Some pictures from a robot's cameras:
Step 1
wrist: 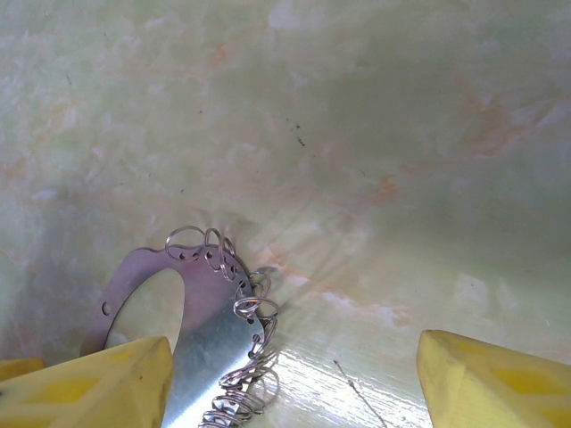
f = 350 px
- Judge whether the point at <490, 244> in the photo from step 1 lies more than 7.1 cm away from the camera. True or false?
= true
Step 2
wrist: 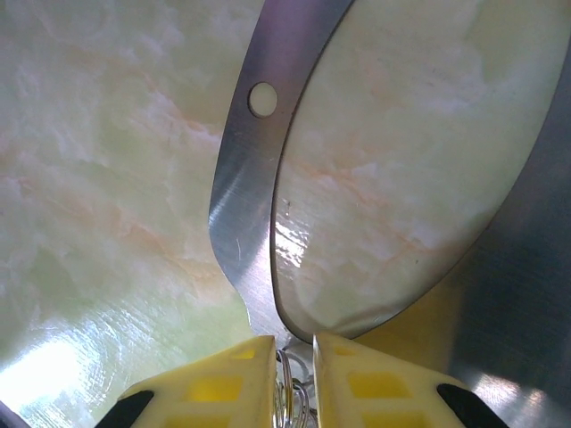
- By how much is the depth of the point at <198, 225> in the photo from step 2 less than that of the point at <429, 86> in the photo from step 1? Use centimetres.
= 4.3
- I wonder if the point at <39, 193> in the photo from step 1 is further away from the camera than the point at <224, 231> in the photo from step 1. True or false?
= true
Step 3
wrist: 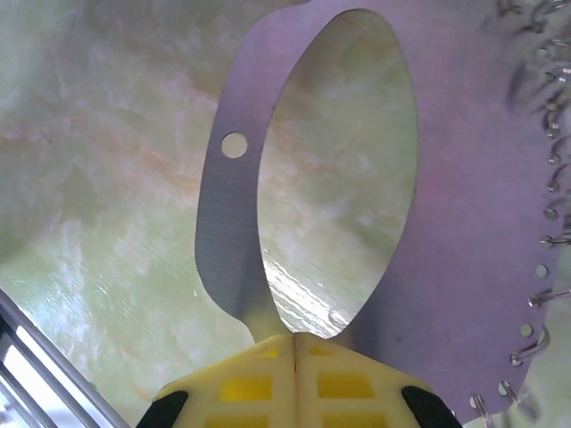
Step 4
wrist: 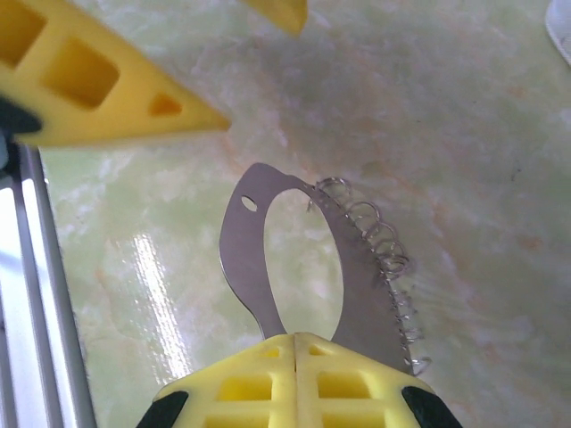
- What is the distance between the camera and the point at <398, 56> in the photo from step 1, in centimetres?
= 15.9
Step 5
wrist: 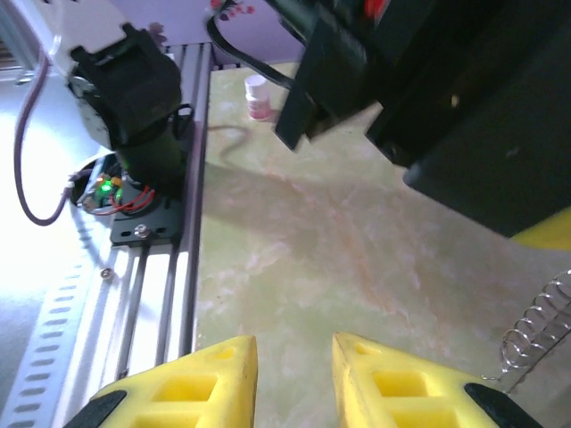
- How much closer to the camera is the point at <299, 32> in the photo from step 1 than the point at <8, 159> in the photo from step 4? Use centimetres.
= 11.0
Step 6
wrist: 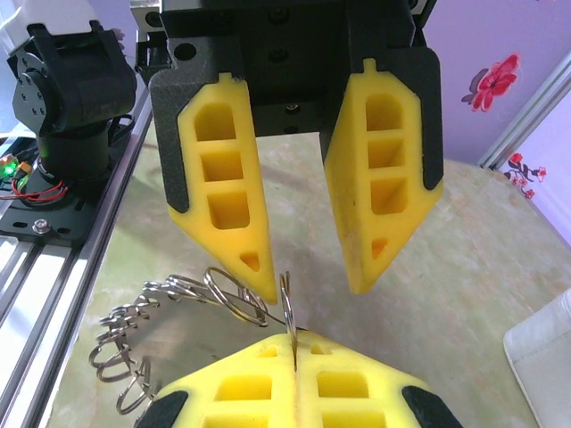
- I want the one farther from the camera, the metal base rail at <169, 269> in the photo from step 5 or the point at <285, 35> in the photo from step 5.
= point at <285, 35> in the photo from step 5
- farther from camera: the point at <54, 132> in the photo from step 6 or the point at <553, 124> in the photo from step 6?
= point at <553, 124> in the photo from step 6
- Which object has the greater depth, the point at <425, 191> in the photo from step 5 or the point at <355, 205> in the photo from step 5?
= point at <355, 205> in the photo from step 5
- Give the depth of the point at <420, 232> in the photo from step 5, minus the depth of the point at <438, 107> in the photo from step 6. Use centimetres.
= 23.3
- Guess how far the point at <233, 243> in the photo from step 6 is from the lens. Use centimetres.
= 9.6
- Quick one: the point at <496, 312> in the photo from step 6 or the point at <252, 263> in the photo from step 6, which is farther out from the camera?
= point at <496, 312> in the photo from step 6
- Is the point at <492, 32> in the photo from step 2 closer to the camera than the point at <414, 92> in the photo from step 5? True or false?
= true
